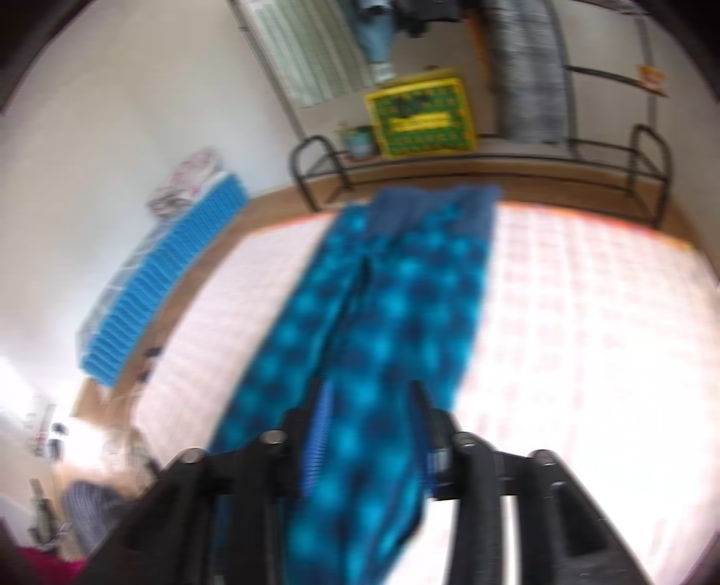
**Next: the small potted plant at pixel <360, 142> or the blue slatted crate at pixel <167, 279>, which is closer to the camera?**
small potted plant

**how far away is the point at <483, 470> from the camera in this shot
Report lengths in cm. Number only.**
6.2

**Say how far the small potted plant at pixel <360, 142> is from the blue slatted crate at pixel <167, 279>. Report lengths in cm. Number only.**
149.4

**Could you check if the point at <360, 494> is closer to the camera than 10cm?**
nope

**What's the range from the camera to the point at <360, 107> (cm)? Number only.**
105.0

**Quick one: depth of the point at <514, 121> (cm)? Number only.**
51.6

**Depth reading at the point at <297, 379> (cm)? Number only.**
32.0

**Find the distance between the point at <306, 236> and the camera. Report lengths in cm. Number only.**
58.5

